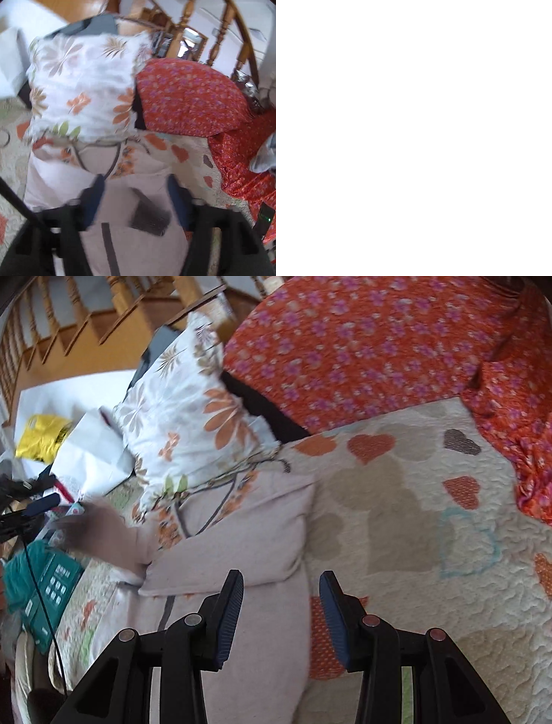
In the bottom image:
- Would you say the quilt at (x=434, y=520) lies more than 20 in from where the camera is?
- no
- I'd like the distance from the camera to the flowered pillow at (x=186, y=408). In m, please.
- It's 0.46 m away.
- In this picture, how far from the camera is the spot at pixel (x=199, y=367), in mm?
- The camera is 424 mm from the spot at pixel (x=199, y=367).
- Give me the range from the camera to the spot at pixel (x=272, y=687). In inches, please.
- Approximately 6 in.
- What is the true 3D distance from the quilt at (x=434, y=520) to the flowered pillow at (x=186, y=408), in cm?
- Around 51 cm.
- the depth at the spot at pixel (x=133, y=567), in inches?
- The spot at pixel (x=133, y=567) sits about 14 in away.
